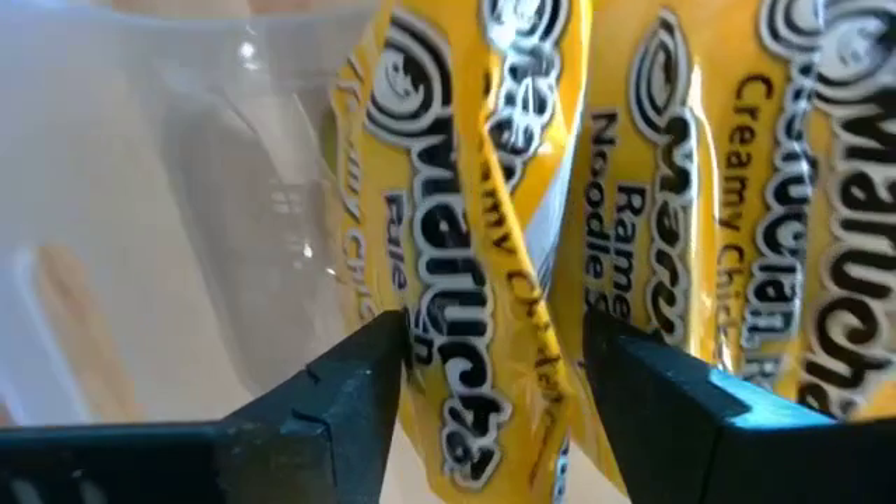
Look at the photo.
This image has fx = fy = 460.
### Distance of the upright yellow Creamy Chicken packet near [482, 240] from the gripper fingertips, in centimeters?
3.7

